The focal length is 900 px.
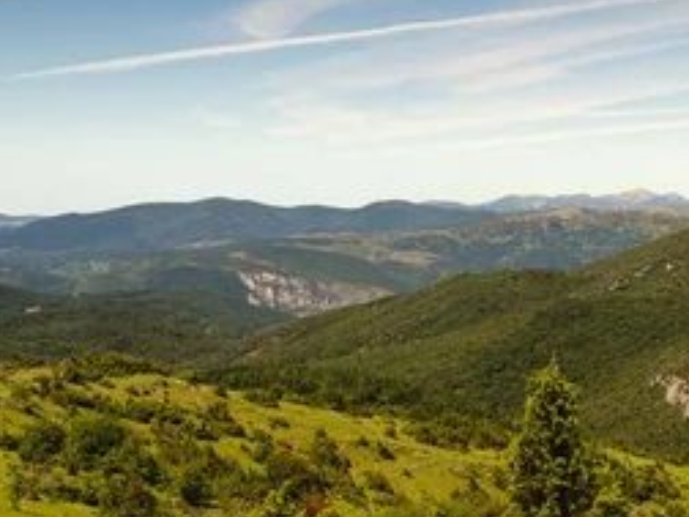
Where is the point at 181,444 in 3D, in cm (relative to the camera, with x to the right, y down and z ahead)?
(-1284, 1477, 7115)

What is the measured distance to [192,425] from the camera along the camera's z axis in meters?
79.1

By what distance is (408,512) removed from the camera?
6250cm

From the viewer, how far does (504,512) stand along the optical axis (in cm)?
2141

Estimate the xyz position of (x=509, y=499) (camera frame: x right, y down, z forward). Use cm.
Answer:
(387, 566, 2112)

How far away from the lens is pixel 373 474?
7789 cm

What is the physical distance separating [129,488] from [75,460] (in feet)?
26.3

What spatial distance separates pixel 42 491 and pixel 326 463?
1092 inches

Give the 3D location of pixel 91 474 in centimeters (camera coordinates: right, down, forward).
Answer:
(-1742, 1496, 6203)

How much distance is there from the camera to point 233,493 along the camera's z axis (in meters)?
65.3

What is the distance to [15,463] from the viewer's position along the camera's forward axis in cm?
6010

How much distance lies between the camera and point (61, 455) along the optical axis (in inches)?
2571

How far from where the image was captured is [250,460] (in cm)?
7510

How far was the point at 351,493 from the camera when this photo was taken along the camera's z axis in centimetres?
6988
